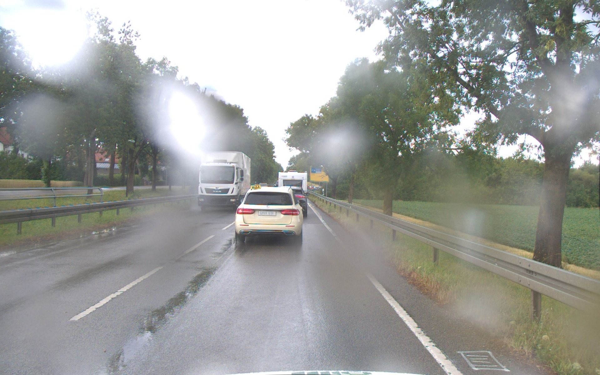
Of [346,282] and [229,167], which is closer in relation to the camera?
[346,282]

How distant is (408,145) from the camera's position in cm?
2704

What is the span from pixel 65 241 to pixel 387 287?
1073 cm

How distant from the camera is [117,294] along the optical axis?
273 inches

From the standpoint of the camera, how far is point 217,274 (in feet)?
28.7

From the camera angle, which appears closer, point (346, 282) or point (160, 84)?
point (346, 282)

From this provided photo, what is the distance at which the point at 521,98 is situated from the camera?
466 inches

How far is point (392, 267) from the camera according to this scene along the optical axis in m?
9.61

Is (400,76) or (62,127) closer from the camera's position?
(400,76)

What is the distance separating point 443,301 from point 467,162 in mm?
22063

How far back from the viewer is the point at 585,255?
21816 mm

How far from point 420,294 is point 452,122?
24101mm

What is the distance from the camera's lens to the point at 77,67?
3521 cm

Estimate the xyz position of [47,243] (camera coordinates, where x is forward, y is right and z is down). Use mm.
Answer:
(13252, -6763, 1468)

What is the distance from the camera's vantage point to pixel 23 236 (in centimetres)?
1358

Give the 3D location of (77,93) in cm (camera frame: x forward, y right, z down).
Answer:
(3538, -1597, -609)

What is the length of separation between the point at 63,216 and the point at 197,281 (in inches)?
382

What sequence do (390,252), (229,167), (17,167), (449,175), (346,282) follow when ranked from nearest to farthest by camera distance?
(346,282) → (390,252) → (229,167) → (449,175) → (17,167)

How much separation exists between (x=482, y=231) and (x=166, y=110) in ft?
99.3

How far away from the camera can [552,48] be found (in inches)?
274

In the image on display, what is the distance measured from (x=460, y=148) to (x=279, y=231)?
58.8 feet

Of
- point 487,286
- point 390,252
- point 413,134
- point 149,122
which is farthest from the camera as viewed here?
point 149,122

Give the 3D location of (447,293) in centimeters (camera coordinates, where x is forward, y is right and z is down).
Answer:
(711, 200, 147)
